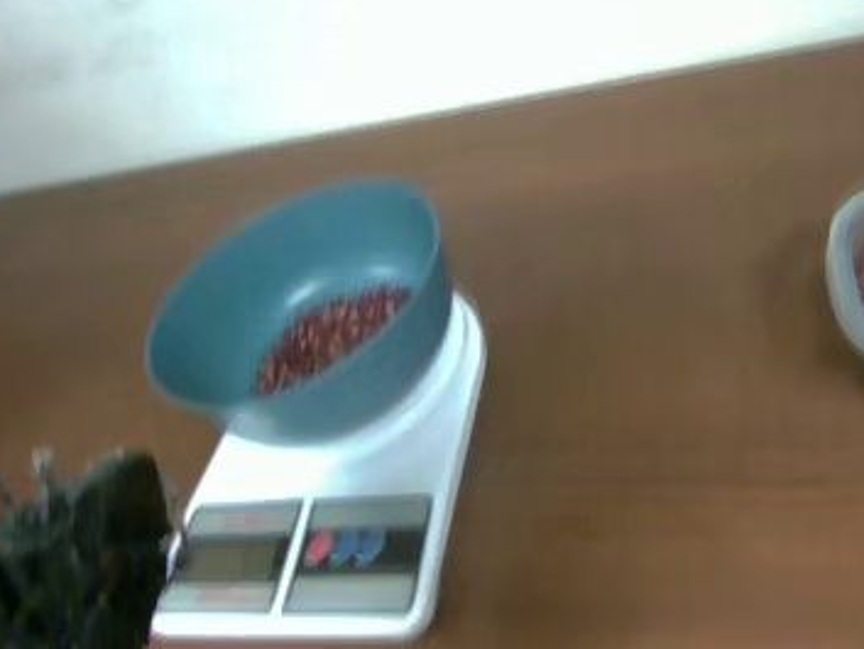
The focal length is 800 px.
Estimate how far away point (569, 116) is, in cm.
68.8
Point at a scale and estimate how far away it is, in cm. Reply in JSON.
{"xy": [309, 542], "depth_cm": 39.4}
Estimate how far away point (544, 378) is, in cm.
46.3
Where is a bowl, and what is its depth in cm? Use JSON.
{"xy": [348, 241], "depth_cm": 50.2}
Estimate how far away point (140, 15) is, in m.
0.740
